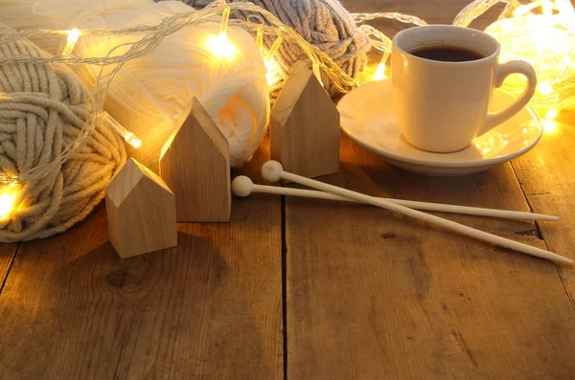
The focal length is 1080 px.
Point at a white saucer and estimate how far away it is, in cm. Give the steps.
Pixel: (401, 154)
Endpoints: (341, 122), (531, 146)
Size in the image = √((531 − 341)² + (146 − 122)²) = 192 px
True size ≈ 13.6 cm
Distance from the camera = focal length × true size ÷ size in the image = 1080 × 13.6 ÷ 192 = 76.5 cm
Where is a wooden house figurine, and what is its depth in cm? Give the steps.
Pixel: (198, 169)
Endpoints: (194, 99), (204, 221)
Size in the image = √((204 − 194)² + (221 − 99)²) = 122 px
True size ≈ 7.9 cm
Distance from the camera = focal length × true size ÷ size in the image = 1080 × 7.9 ÷ 122 = 69.9 cm
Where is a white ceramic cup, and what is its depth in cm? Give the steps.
Pixel: (450, 88)
Endpoints: (393, 92), (535, 82)
Size in the image = √((535 − 393)² + (92 − 82)²) = 142 px
True size ≈ 9.7 cm
Distance from the camera = focal length × true size ÷ size in the image = 1080 × 9.7 ÷ 142 = 73.8 cm
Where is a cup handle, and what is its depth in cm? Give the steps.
Pixel: (518, 101)
Endpoints: (477, 136), (526, 62)
Size in the image = √((526 − 477)² + (136 − 62)²) = 89 px
True size ≈ 6.1 cm
Distance from the camera = focal length × true size ÷ size in the image = 1080 × 6.1 ÷ 89 = 74.0 cm
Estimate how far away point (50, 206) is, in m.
0.684
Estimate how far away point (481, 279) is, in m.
0.658
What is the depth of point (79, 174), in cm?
69.6
